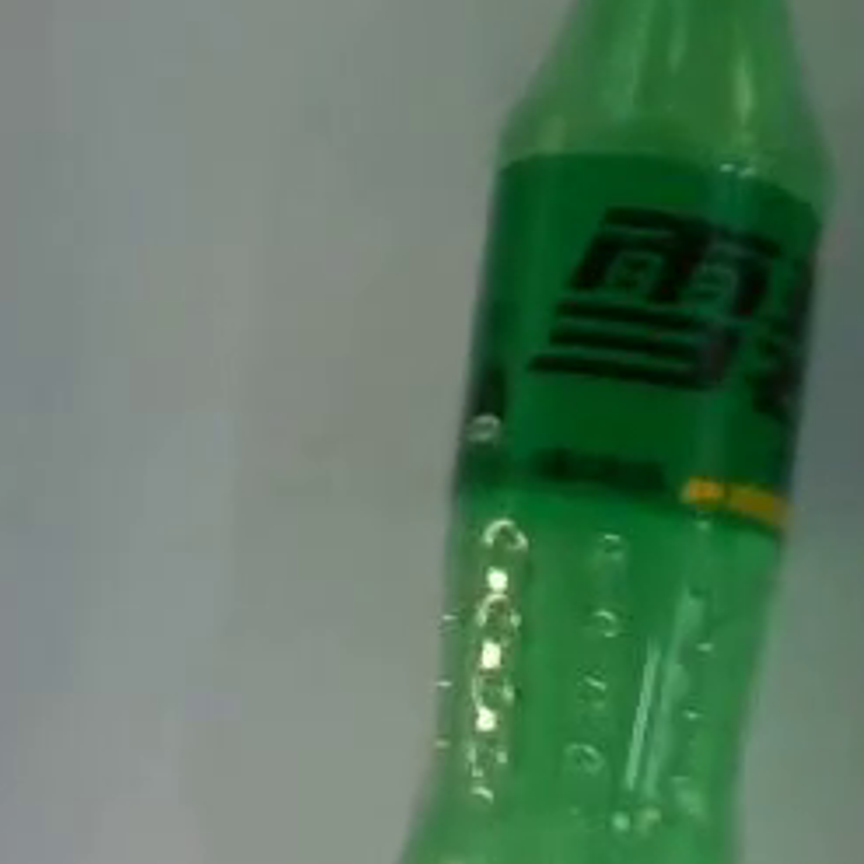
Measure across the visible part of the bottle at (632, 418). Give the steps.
Real size ≈ 5.6 cm
Endpoints: (470, 400), (797, 437)
Apparent size = sqrt((797 - 470)^2 + (437 - 400)^2) = 329 px
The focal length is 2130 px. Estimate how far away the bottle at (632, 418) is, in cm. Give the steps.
Distance = focal length * real size / apparent size = 2130 * 5.6 / 329 = 36.3 cm
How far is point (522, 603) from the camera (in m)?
0.35
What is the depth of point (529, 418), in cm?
35.4
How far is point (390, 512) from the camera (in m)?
0.42
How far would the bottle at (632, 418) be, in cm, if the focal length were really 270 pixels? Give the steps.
Distance = focal length * real size / apparent size = 270 * 5.6 / 329 = 4.6 cm
